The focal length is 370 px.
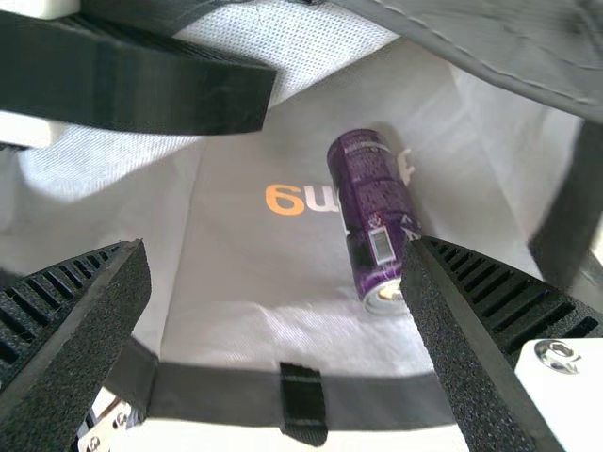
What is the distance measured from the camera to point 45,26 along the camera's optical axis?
0.273 ft

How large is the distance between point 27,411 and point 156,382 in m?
0.128

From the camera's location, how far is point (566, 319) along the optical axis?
0.073m

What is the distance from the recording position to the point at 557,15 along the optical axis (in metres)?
0.095

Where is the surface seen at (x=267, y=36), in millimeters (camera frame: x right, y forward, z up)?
(-12, 123, 63)

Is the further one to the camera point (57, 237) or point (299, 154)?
point (299, 154)

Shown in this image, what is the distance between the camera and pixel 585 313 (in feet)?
0.241

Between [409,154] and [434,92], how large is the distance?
7.5cm

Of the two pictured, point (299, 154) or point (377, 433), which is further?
point (299, 154)

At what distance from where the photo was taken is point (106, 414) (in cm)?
39.4

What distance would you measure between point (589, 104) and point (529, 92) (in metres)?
0.012

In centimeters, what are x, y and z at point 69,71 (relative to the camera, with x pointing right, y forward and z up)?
(-5.6, 8.8, 3.7)

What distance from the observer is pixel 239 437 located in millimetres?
183

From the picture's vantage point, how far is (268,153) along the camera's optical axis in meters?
0.386

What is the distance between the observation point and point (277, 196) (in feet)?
1.125

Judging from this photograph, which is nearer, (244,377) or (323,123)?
(244,377)

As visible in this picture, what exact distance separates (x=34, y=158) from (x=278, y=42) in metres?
0.103

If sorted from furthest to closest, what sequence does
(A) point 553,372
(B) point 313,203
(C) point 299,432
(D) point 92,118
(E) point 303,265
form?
(B) point 313,203 → (E) point 303,265 → (C) point 299,432 → (D) point 92,118 → (A) point 553,372

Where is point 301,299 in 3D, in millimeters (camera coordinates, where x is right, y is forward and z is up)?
(-1, 252, -51)

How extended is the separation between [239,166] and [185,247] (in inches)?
5.26

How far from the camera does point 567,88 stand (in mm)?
78

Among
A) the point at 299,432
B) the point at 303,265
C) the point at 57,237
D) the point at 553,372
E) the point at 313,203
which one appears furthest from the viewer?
the point at 313,203
